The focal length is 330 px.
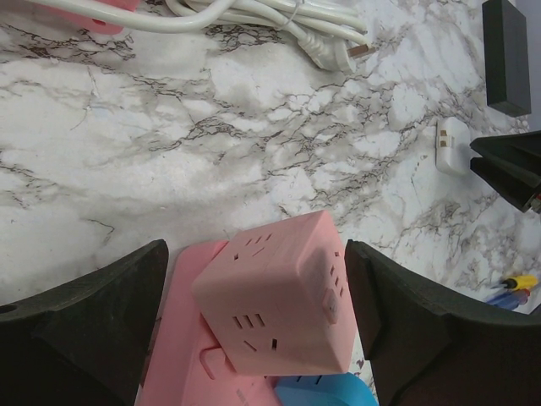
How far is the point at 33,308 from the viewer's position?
0.075m

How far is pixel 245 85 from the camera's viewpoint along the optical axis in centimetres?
24.2

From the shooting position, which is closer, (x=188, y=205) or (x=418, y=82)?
(x=188, y=205)

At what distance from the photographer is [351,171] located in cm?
30.4

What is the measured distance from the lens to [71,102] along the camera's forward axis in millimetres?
177

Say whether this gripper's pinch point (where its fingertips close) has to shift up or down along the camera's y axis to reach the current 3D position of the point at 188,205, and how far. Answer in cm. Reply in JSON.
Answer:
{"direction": "up", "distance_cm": 2.0}

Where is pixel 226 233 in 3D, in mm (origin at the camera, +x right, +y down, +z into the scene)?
(-32, 18, 227)

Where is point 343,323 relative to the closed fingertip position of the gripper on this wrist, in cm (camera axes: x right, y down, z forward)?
(4.0, 3.6, 0.6)

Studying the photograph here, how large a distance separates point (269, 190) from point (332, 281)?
109 millimetres

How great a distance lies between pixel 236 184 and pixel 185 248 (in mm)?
56

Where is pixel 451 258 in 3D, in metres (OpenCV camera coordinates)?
(0.219, 0.063, 0.403)

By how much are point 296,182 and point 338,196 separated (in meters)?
0.049

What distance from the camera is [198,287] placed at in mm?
154

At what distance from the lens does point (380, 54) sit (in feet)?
1.116

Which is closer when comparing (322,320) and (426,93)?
(322,320)

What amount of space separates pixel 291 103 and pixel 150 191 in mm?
133

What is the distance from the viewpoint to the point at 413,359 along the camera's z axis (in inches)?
3.21

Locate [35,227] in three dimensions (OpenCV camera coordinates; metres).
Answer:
(-0.119, 0.010, 0.165)

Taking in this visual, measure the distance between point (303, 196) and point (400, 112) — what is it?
17.0 centimetres

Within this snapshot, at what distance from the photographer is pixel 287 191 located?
26.0 centimetres

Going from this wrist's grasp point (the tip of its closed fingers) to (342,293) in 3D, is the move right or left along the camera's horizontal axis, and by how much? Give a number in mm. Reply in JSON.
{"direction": "right", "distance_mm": 41}

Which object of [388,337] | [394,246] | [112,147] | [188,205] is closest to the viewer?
[388,337]

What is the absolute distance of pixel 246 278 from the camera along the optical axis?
14.1cm

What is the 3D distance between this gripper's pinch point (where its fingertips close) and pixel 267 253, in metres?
0.005

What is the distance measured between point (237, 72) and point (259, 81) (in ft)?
0.062

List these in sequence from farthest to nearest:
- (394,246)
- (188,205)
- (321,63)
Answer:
(394,246)
(321,63)
(188,205)

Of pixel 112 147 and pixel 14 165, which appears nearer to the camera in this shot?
pixel 14 165
